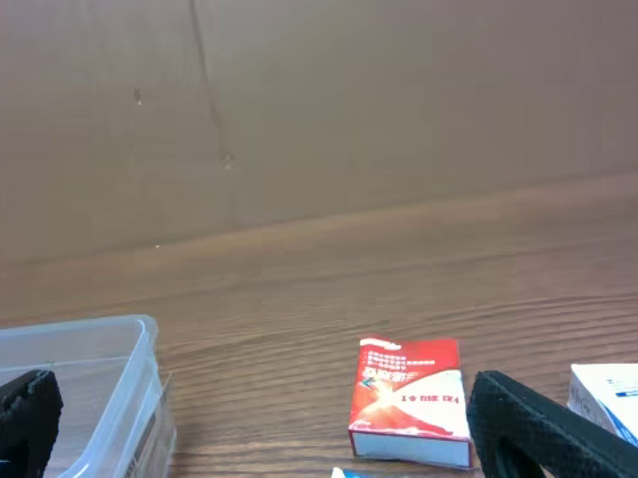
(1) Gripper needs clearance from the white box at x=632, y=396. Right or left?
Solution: left
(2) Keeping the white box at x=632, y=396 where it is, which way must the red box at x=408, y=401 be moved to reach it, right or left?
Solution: right
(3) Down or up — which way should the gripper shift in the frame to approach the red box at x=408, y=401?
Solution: down
